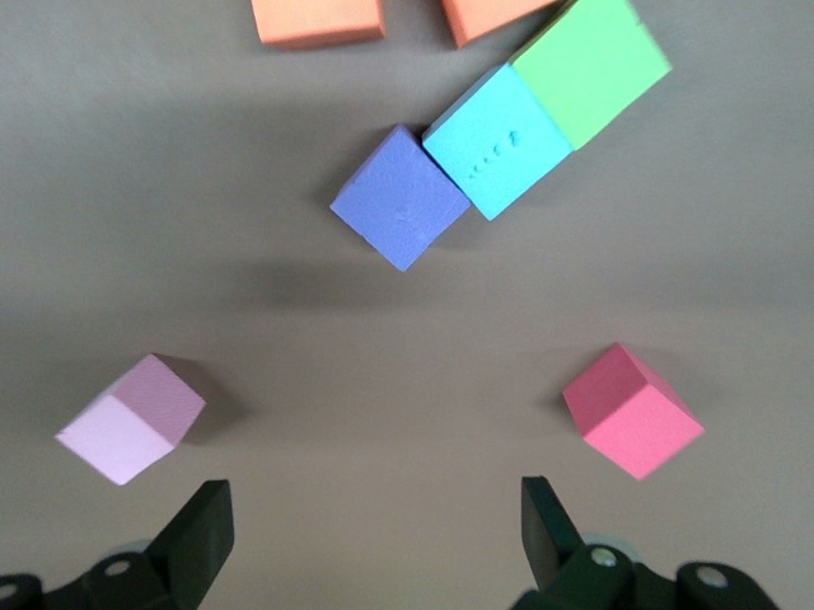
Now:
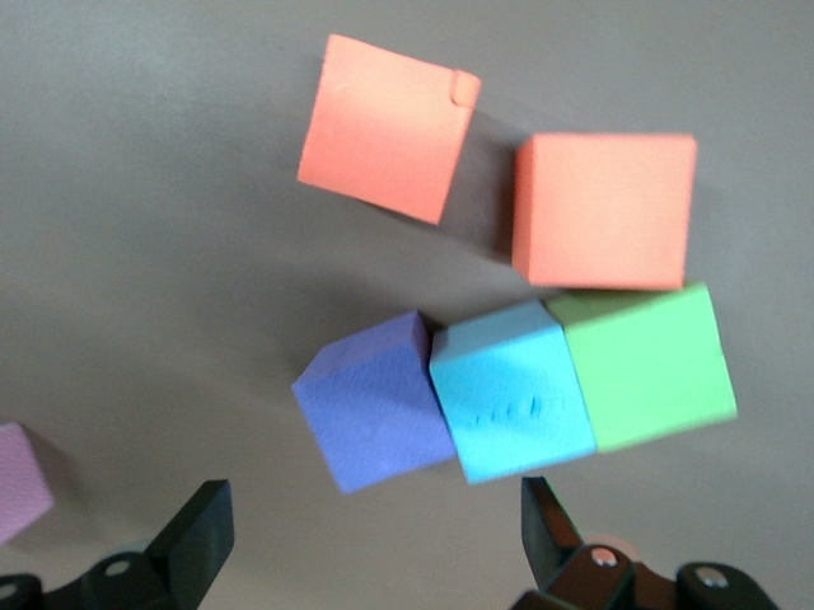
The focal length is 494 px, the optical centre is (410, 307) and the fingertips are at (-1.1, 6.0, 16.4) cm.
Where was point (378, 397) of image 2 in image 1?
[396, 185]
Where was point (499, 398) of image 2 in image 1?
[484, 144]
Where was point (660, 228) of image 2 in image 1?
out of view
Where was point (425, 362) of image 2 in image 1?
[419, 142]
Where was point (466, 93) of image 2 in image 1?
out of view
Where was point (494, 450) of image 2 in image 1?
[497, 186]
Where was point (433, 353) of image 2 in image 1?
[422, 137]
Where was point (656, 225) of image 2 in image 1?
out of view
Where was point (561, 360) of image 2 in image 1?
[518, 91]
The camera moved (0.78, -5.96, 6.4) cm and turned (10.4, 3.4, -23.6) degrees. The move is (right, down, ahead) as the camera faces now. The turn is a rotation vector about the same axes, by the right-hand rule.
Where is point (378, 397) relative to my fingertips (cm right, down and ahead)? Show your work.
Same point in image 1: (396, 185)
Lens distortion: small
With the camera's turn undone = (396, 185) rotated by (-10.4, -3.4, 23.6) degrees = (399, 273)
Disparity in y = 273 - 397 = -124 px
Pixels from centre = 273 - 307 = -34 px
Depth = (focal length × move down - pixels from centre × move ahead) / disparity = (494 × (-5.96) - (-34) × 6.4) / (-124) = (-2944.24 - (-217.6)) / (-124) = -2726.64 / (-124) = 22.0 cm
Right of the camera = (x - centre x) × depth / focal length = (378 - 410) × 22.0 / 494 = -1.4 cm
Down from the camera = (y - centre y) × depth / focal length = (397 - 307) × 22.0 / 494 = 4.0 cm
From the fingertips = (right, down, depth) - fingertips = (-1.4, 4.0, 22.0) - (-1.1, 6.0, 16.4) = (-0.3, -2.0, 5.6) cm
Between the fingers? no
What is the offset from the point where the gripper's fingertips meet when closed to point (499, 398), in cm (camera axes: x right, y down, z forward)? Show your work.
Same point in image 1: (484, 144)
Lens distortion: small
With the camera's turn undone = (484, 144) rotated by (-10.4, -3.4, 23.6) degrees = (491, 272)
Disparity in y = 272 - 398 = -126 px
Pixels from centre = 272 - 307 = -35 px
Depth = (focal length × move down - pixels from centre × move ahead) / disparity = (494 × (-5.96) - (-35) × 6.4) / (-126) = (-2944.24 - (-224)) / (-126) = -2720.24 / (-126) = 21.6 cm
Right of the camera = (x - centre x) × depth / focal length = (499 - 410) × 21.6 / 494 = 3.9 cm
Down from the camera = (y - centre y) × depth / focal length = (398 - 307) × 21.6 / 494 = 4.0 cm
From the fingertips = (right, down, depth) - fingertips = (3.9, 4.0, 21.6) - (-1.1, 6.0, 16.4) = (5.0, -2.0, 5.2) cm
Between the fingers? no
